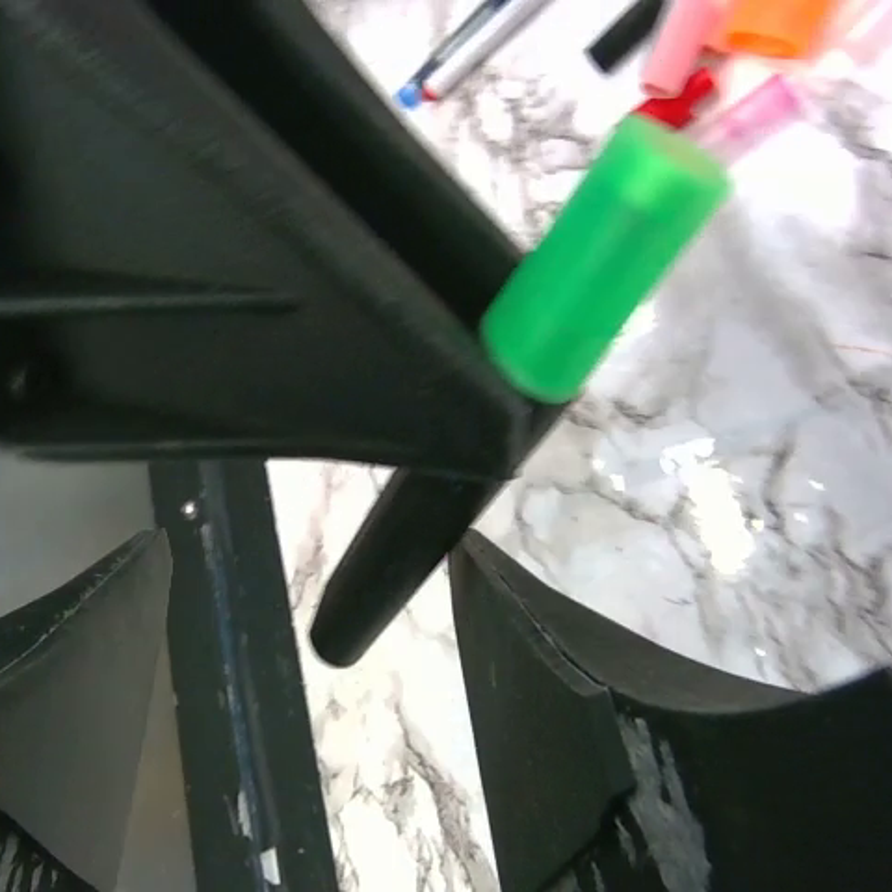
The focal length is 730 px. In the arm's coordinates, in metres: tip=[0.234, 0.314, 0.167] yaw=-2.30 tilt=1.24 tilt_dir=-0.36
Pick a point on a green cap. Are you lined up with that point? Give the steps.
Green cap: at (603, 261)
Where the gripper would land, going straight down: (635, 566)
Gap right in the image ~ 0.077 m (measured in the arm's xy plane; from this camera angle, the point appears left of the landing spot)
Gap up in the image ~ 0.028 m
Image right, in the arm's axes = (cos(yaw), sin(yaw)) = (cos(-2.30), sin(-2.30)) = (-0.666, -0.746)
Image up, in the arm's axes = (-sin(yaw), cos(yaw)) = (0.746, -0.666)
Move = gap right * image right + gap up * image up = 0.077 * (-0.666, -0.746) + 0.028 * (0.746, -0.666) = (-0.030, -0.076) m
New position = tip + move = (0.234, 0.314) + (-0.030, -0.076) = (0.204, 0.238) m
Length of the move = sqrt((-0.030)**2 + (-0.076)**2) = 0.082 m
Lined up (within 0.02 m)? 0.082 >= 0.02, so no
